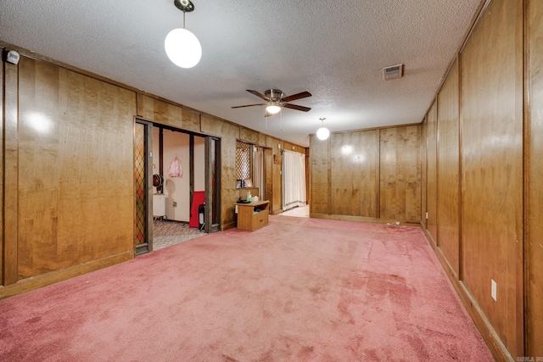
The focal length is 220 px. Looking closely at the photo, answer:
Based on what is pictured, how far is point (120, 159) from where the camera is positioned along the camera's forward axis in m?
3.15

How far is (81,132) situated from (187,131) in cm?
178

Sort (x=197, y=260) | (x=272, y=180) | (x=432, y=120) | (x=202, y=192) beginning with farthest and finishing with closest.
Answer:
(x=272, y=180), (x=202, y=192), (x=432, y=120), (x=197, y=260)

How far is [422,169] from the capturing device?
5.07 m

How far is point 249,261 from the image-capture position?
123 inches

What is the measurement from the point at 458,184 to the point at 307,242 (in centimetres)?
247

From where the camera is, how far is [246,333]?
66.4 inches

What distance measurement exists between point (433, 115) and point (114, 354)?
4896mm

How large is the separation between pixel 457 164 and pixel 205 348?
2797mm

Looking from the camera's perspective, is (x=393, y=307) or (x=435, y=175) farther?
(x=435, y=175)

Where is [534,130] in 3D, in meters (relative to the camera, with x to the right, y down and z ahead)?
(1.33, -0.25, 1.13)

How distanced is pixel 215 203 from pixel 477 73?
4578 mm

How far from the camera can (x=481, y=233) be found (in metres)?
1.74

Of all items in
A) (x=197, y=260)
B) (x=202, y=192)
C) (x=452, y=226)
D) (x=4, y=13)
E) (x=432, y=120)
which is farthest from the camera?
(x=202, y=192)

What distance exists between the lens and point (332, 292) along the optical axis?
7.47 ft

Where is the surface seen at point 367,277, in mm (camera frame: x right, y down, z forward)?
(1133, 1138, 2627)

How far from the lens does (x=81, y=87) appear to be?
2.75 m

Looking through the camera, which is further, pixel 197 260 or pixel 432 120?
pixel 432 120

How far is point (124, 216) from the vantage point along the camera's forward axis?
10.5 feet

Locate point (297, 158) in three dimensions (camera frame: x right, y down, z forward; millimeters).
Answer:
(1015, -899, 8758)

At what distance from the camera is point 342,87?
3262 mm

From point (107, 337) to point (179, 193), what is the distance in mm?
4459

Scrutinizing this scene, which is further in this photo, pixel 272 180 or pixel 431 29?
pixel 272 180
